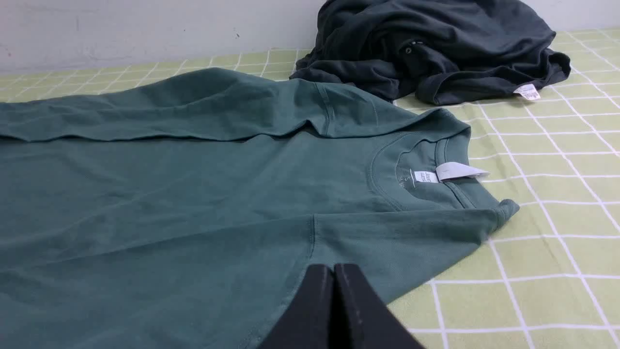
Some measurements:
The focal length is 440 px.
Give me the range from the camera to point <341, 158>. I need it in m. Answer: 0.435 m
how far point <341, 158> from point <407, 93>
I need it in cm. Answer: 16.8 cm
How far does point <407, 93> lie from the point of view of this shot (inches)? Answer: 21.6 in
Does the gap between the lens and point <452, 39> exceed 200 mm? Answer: yes
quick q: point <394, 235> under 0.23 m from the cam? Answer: no
